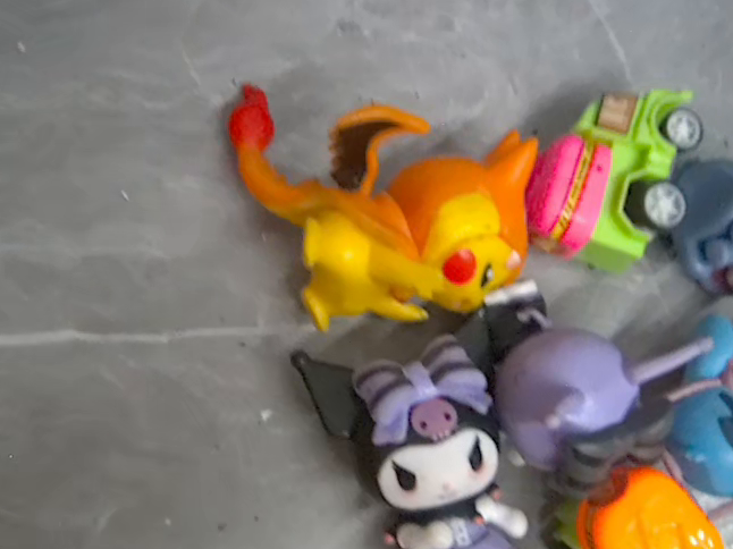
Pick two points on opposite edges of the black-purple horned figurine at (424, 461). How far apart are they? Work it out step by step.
Real span ≈ 3.4 cm
Opposite edges: (368, 487), (498, 429)
Span in pixels = √((498 − 368)² + (487 − 429)²) = 142 px
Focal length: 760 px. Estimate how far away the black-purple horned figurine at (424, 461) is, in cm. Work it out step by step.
Distance = focal length × real span / span in pixels = 760 × 3.4 / 142 = 18.2 cm
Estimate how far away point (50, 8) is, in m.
0.23
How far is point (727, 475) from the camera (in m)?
0.18
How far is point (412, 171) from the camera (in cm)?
19.3
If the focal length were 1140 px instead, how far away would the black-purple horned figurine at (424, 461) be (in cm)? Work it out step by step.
Distance = focal length × real span / span in pixels = 1140 × 3.4 / 142 = 27.3 cm
